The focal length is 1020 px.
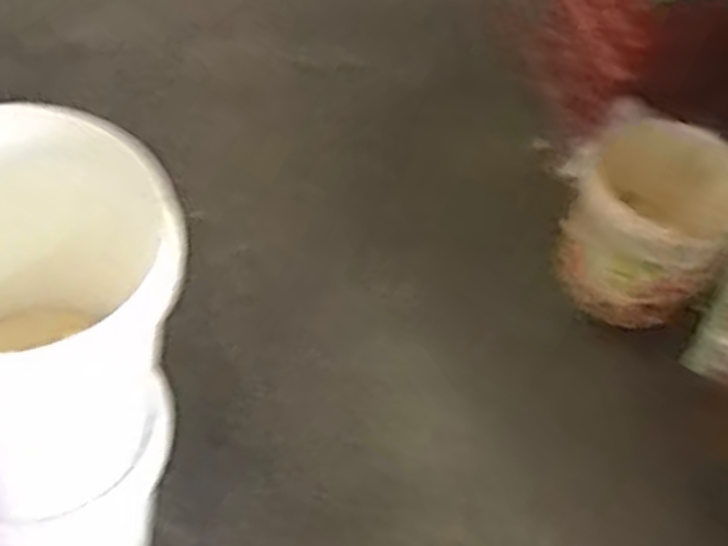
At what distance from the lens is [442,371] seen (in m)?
1.780

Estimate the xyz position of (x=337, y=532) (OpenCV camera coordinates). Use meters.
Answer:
(-0.042, 0.385, 1.523)

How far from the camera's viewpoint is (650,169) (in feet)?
6.237

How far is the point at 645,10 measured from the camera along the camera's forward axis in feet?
6.535

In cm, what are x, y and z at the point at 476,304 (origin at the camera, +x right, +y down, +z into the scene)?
(20.2, 5.8, 189.2)

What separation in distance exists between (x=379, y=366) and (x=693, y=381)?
57.2 cm

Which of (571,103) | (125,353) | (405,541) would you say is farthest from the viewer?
(571,103)

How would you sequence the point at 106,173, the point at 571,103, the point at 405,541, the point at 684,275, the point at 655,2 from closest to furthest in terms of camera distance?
1. the point at 106,173
2. the point at 405,541
3. the point at 684,275
4. the point at 655,2
5. the point at 571,103

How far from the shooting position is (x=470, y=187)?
1.921 metres

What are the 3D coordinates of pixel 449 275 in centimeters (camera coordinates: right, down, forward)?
(15.2, 0.4, 188.8)

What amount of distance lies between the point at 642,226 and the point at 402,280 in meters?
0.417

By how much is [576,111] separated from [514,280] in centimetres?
49.4

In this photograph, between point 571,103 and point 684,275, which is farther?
point 571,103

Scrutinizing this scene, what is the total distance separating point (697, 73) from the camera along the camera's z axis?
6.685ft

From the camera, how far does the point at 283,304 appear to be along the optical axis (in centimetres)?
171.9

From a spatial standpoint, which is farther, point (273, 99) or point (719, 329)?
point (273, 99)

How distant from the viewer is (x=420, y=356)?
1779mm

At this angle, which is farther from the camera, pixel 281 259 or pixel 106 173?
pixel 281 259

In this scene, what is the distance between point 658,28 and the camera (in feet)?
6.577

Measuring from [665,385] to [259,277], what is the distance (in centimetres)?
74.6

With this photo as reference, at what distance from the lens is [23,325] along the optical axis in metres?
1.145

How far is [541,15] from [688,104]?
1.271ft

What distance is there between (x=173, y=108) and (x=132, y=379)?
1360mm
